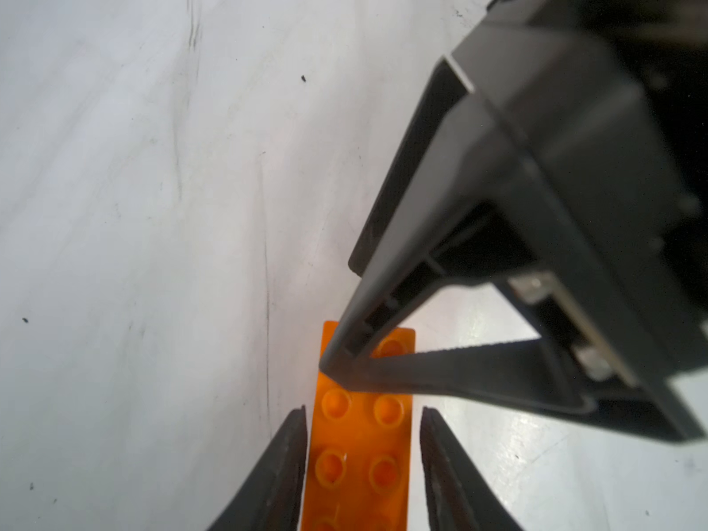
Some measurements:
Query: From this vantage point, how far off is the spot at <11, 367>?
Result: 6.4 in
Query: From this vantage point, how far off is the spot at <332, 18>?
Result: 7.9 in
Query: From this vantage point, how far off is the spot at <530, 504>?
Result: 5.3 in
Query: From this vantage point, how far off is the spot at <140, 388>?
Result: 6.2 in
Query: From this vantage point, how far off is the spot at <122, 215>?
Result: 7.0 in
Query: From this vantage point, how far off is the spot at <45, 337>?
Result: 6.5 in
